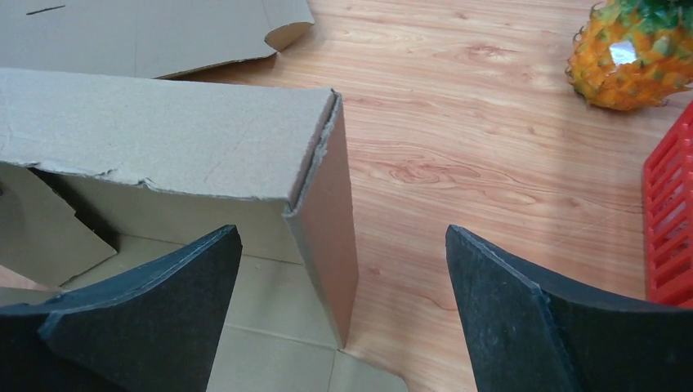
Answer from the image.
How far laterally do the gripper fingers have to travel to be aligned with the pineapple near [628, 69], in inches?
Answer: For the pineapple near [628, 69]: 9.7 in right.
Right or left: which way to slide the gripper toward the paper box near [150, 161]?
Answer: Looks like left.
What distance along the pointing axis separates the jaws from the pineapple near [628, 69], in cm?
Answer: Roughly 18.6 cm ahead of the tips.
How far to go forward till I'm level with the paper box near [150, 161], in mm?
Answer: 11 mm.
